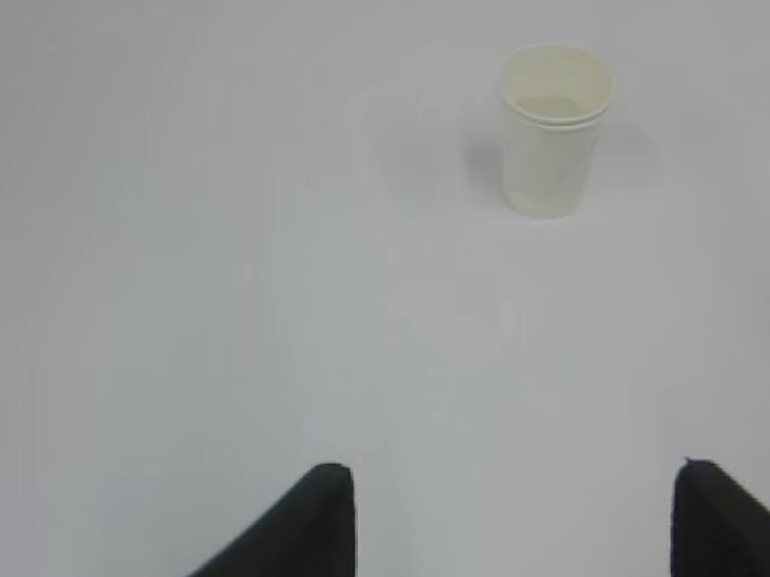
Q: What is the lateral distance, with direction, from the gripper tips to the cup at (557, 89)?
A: About 0.031 m to the right.
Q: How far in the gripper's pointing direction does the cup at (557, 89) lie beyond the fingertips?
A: The cup at (557, 89): 0.397 m.
